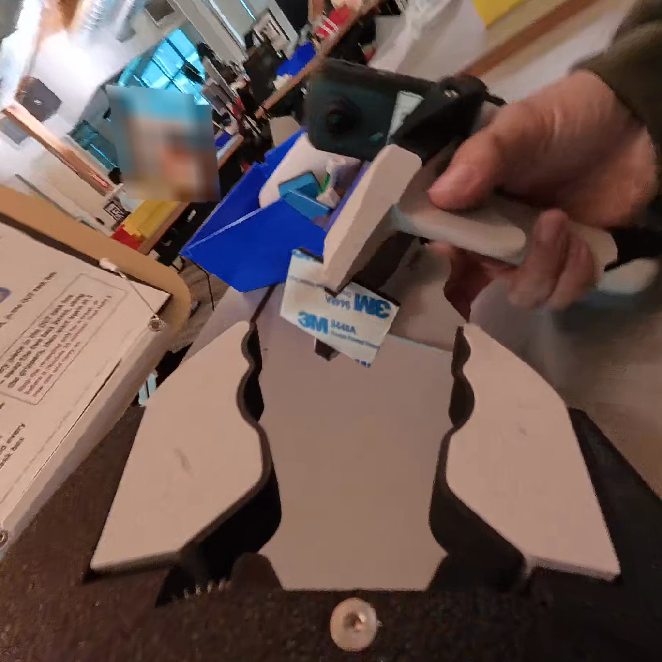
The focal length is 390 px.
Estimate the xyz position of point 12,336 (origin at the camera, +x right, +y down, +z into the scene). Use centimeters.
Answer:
(-26.3, 0.6, 34.5)

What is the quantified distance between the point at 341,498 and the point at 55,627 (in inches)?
7.68

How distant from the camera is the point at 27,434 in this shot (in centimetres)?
30.9

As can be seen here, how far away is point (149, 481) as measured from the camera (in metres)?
0.072

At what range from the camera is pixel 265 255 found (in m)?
0.483

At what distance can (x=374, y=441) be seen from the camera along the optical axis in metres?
0.244

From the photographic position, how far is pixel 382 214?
12.5 cm

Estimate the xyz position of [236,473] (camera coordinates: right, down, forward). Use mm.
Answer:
(-17, 27, 73)

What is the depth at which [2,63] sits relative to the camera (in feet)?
14.947

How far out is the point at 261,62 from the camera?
12.907 feet

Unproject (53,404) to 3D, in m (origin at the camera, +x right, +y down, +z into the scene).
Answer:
(-0.219, 0.060, 0.325)

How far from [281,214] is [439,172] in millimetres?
268

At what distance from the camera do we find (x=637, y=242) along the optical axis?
0.166 meters

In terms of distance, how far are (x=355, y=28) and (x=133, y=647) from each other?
13.327ft

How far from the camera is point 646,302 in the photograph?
182 mm

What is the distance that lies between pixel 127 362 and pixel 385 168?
0.300 meters
